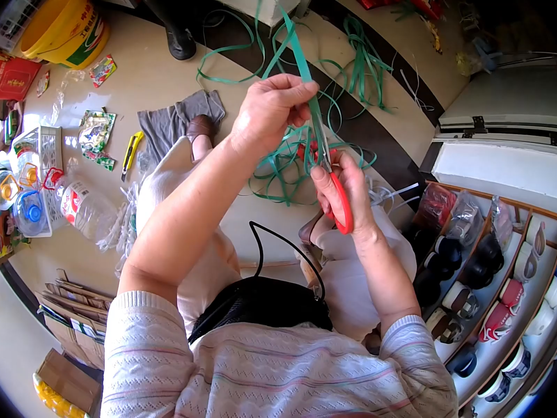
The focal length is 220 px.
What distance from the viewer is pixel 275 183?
0.72 m

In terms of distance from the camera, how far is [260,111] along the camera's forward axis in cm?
20.2

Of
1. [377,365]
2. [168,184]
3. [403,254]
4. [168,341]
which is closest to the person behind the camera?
[168,341]

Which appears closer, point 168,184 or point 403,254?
point 168,184

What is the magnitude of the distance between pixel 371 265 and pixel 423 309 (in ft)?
2.48

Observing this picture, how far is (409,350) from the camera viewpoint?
0.648 ft

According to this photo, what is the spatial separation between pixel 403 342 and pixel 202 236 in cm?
30.5

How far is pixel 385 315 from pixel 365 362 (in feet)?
0.46

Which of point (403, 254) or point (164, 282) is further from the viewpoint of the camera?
point (403, 254)

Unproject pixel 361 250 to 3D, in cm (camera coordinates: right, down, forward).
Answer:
(12.2, 6.1, 29.5)

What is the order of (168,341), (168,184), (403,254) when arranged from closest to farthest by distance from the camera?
1. (168,341)
2. (168,184)
3. (403,254)

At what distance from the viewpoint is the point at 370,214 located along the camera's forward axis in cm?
26.6

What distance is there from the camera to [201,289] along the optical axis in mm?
306

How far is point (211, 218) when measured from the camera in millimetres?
230

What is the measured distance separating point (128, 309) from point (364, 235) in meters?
0.29

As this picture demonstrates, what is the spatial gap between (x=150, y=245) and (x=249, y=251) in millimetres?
604

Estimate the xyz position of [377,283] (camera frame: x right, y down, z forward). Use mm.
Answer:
(156, 117, 297)

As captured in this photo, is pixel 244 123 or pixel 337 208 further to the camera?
pixel 337 208

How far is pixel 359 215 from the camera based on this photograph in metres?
0.26

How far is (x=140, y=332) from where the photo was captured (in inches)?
5.48

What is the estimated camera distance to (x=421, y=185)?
848 millimetres

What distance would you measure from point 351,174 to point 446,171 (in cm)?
74.9

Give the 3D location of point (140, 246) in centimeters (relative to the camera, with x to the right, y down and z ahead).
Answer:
(-15.4, 4.4, 20.2)
